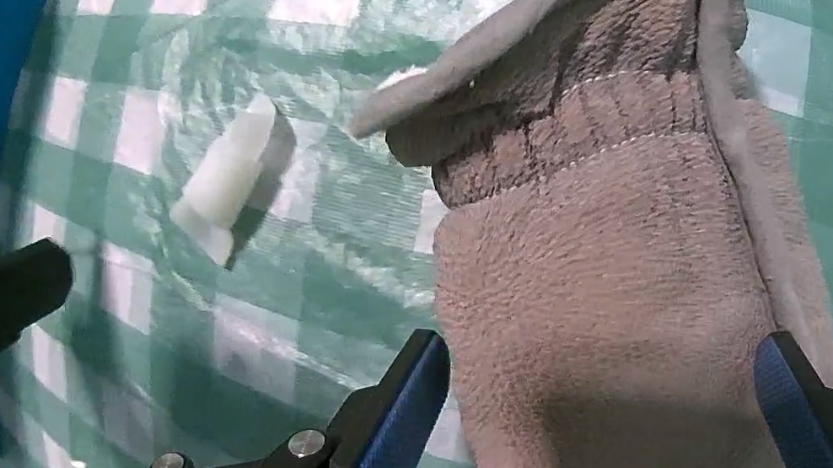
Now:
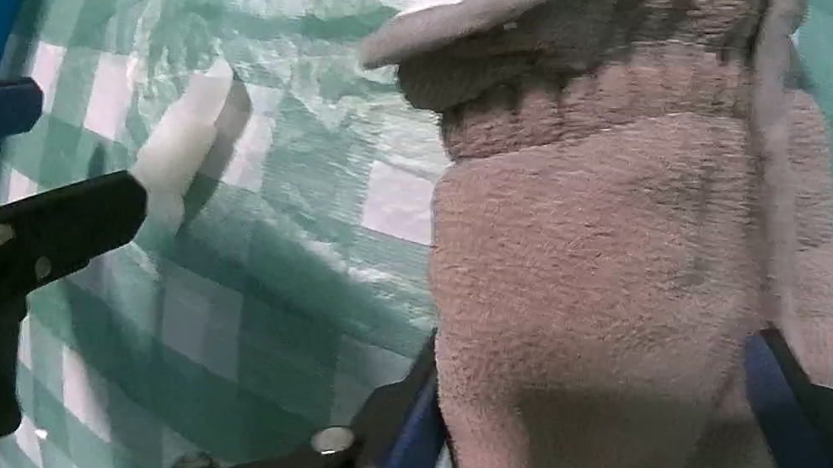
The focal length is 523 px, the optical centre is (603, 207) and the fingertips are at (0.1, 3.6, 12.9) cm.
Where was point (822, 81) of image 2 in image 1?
[824, 96]
